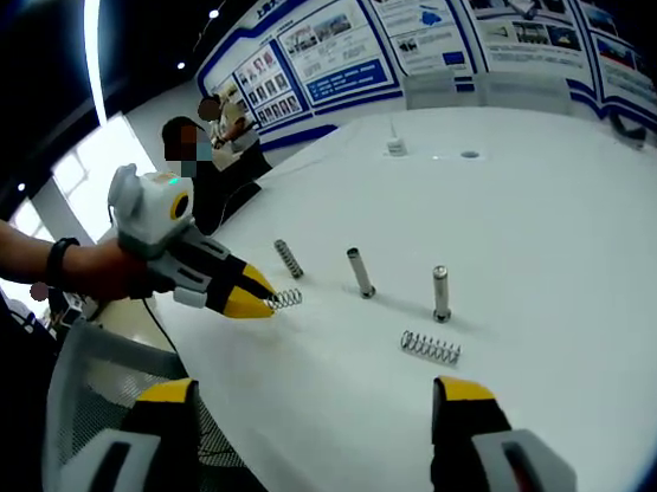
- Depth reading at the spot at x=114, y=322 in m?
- It's 2.26 m away.
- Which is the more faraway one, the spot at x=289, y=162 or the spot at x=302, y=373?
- The spot at x=289, y=162 is further.
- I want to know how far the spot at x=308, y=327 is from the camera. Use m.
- Depth: 0.25 m.
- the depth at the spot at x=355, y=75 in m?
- Approximately 2.06 m.
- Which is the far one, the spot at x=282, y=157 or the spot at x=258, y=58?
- The spot at x=282, y=157 is farther.
